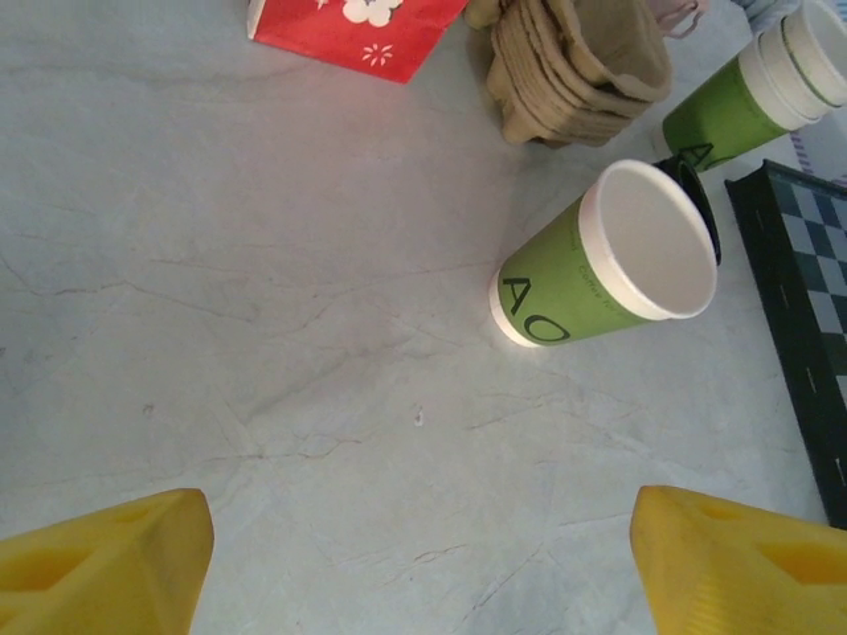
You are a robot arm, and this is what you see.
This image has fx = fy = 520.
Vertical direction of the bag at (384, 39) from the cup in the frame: up
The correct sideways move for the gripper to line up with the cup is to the right.
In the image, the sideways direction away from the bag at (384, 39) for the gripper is right.
